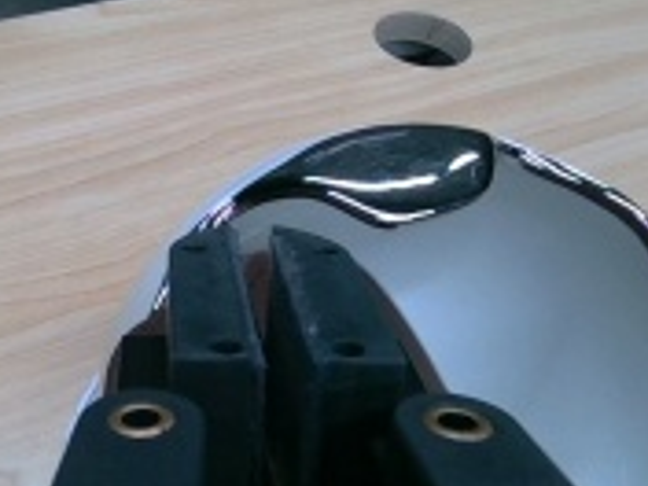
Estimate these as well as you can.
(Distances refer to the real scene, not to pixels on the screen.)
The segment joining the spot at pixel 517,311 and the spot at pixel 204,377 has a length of 0.148m.
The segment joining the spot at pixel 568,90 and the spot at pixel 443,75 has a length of 0.060m.
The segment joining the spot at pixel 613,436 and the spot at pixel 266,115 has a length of 0.211m.
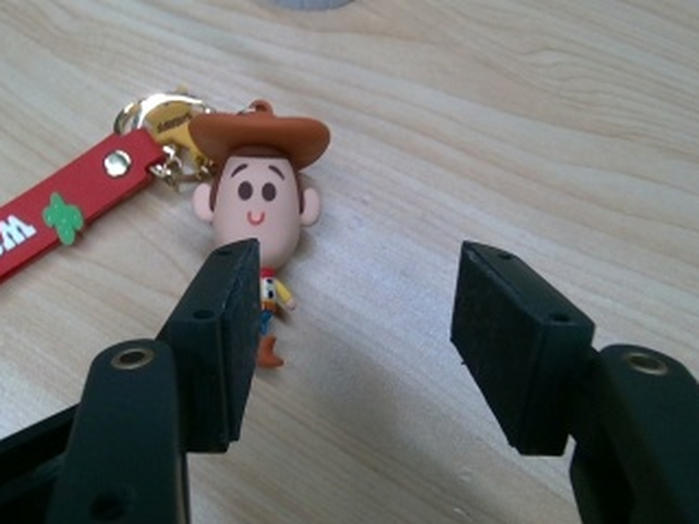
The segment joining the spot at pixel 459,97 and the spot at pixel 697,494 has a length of 0.156m.
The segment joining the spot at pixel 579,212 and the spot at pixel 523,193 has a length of 0.020m.
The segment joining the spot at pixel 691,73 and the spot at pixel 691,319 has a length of 0.109m.
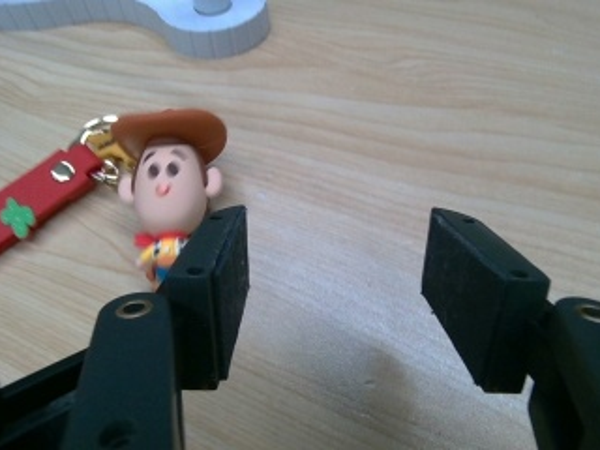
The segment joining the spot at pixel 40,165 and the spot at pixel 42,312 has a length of 0.056m.
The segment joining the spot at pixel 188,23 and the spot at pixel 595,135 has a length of 0.199m.
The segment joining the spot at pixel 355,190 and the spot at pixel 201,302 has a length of 0.101m.
